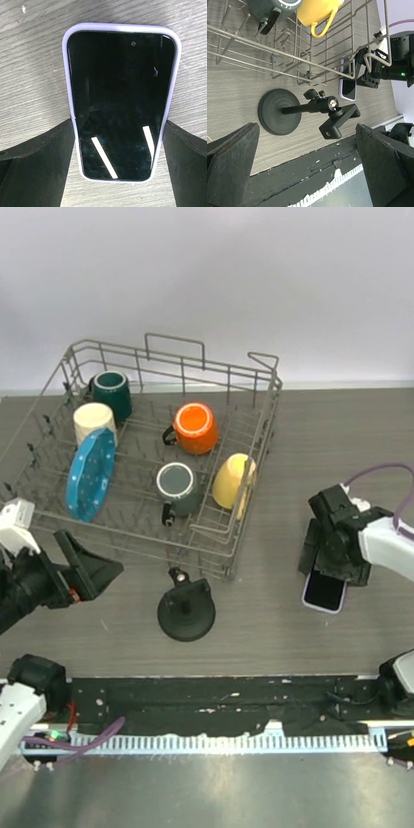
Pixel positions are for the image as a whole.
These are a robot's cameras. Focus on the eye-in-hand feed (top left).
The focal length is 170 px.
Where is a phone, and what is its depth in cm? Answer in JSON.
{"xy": [120, 99], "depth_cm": 12.6}
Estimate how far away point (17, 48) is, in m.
0.116
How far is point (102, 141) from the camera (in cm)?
14.8
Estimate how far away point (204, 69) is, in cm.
12.4
